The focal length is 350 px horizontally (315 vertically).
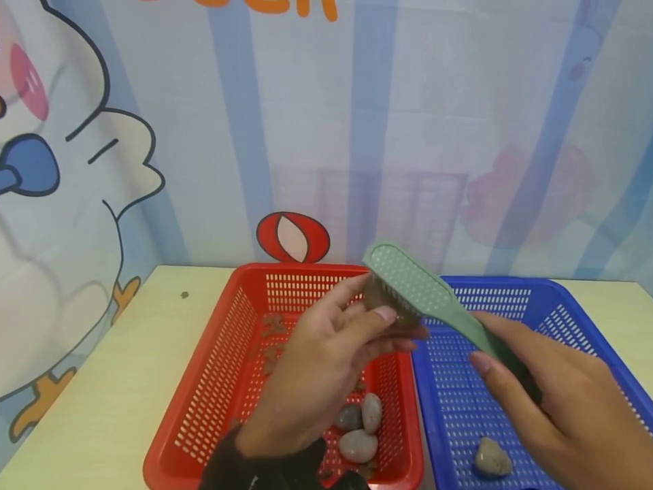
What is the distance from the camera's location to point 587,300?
0.986 m

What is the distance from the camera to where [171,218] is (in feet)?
2.209

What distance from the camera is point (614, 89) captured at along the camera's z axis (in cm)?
46.2

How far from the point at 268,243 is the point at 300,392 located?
486 millimetres

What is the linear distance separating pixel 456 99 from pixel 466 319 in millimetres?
386

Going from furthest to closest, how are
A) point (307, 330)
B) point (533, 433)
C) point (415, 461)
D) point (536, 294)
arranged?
1. point (536, 294)
2. point (415, 461)
3. point (307, 330)
4. point (533, 433)

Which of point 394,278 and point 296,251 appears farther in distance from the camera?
point 296,251

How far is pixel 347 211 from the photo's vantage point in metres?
0.630

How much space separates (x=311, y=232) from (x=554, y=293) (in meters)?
0.429

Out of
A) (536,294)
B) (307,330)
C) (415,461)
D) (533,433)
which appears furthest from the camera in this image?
(536,294)

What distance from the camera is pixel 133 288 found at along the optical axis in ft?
2.172

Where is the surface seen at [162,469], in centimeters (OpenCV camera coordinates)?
(-15.2, 23.1, 34.1)

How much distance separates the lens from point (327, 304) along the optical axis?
0.275 metres

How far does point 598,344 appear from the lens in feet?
1.460

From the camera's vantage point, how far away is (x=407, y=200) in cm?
60.0

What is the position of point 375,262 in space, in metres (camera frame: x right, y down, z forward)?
(0.039, 0.016, 0.277)

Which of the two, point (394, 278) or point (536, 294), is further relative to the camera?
point (536, 294)

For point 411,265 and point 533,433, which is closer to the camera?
point 533,433

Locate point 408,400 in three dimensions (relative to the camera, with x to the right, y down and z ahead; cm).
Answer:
(9.3, 19.4, 39.1)

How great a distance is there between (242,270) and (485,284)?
394 millimetres

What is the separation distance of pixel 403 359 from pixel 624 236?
0.534 m

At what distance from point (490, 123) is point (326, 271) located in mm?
363

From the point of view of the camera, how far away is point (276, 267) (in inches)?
23.01
